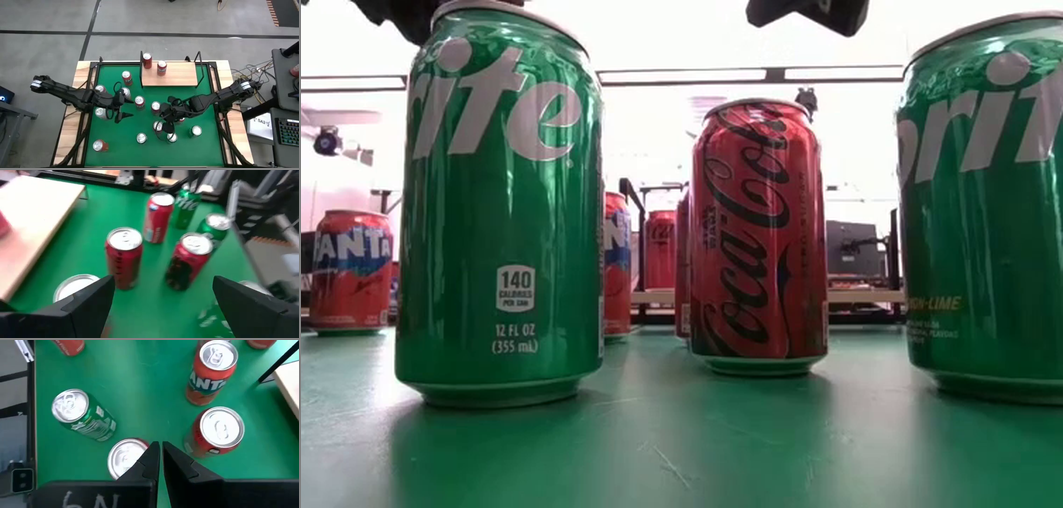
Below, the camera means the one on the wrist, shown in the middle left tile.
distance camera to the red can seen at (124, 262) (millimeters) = 246
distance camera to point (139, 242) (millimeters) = 246
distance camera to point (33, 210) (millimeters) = 374
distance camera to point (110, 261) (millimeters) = 255
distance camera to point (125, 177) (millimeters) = 623
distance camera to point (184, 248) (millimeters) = 259
